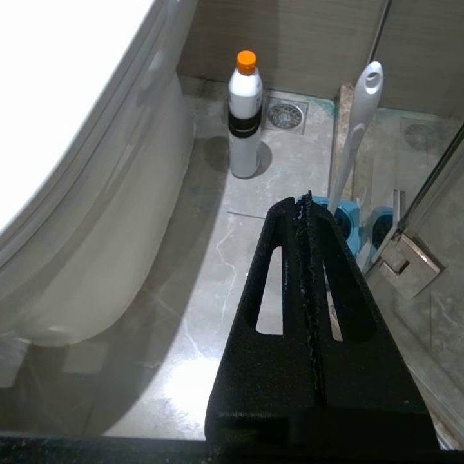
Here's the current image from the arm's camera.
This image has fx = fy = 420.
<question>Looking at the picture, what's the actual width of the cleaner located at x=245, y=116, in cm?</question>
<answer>5.6 centimeters</answer>
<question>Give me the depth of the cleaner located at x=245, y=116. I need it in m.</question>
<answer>0.692 meters</answer>
